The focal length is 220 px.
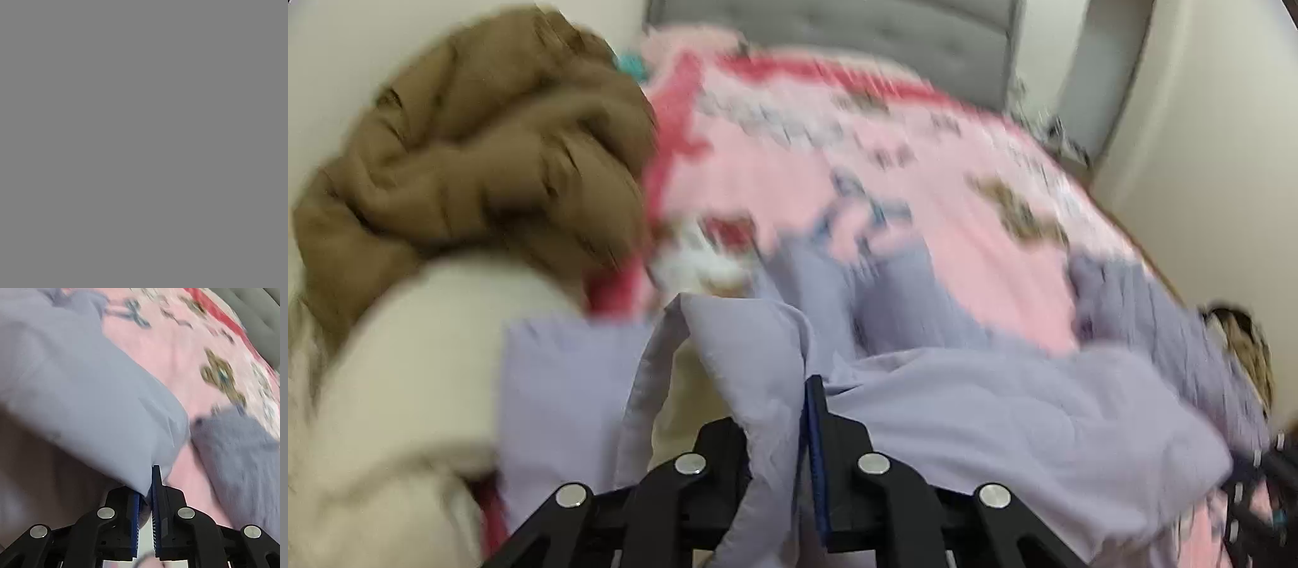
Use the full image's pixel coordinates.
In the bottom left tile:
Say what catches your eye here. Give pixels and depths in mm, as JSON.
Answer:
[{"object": "pink blanket", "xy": [215, 345], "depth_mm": 744}, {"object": "loose sleeve", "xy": [250, 464], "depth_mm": 388}]

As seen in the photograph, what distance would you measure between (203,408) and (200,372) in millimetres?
134

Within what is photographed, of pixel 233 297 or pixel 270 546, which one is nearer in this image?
pixel 270 546

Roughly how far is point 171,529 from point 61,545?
41 millimetres

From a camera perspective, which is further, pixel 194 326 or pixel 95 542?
pixel 194 326

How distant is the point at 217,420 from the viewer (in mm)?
409

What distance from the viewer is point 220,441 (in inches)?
15.01

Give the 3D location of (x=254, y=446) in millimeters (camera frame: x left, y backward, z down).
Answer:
(-251, -428, 41)

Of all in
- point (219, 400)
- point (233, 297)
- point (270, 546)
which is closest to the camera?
point (270, 546)

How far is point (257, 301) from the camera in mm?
1205

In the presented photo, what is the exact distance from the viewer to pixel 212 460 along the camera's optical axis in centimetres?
37.3

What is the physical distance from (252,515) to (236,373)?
0.543 m

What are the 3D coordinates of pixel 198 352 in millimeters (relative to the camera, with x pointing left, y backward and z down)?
(-178, -616, -230)

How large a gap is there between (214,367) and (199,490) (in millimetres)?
427

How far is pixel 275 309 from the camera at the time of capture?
47.16 inches

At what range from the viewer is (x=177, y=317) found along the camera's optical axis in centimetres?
68.3

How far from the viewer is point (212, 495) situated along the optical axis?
0.351 meters

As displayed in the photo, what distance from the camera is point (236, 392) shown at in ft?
2.034
